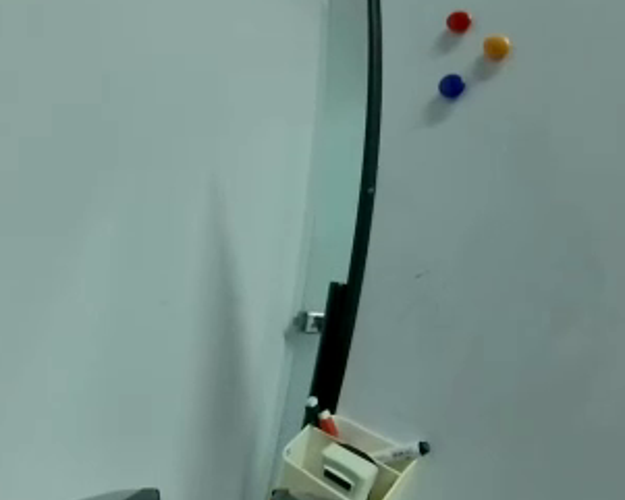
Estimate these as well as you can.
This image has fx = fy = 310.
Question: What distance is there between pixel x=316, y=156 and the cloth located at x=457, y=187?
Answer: no cloth in view

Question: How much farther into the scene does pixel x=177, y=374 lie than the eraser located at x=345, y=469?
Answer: 439 millimetres

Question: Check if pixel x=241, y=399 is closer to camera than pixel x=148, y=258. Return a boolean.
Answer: false

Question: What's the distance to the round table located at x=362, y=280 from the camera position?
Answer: no round table visible

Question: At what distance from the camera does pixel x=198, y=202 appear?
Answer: 734 millimetres

